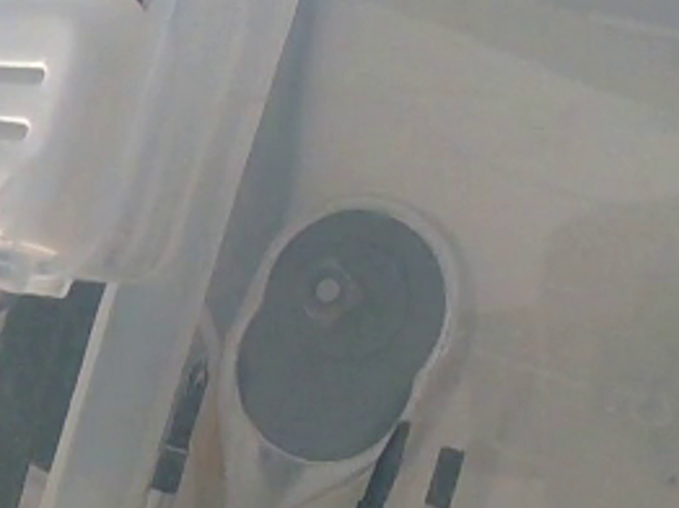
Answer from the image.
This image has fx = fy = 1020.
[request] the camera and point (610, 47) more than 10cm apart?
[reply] yes
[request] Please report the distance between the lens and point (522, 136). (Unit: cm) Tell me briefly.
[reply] Along the camera's viewing axis, point (522, 136) is 18.5cm out.
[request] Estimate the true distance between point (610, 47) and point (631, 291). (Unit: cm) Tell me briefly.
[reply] The 3D distance between point (610, 47) and point (631, 291) comes to 4.2cm.
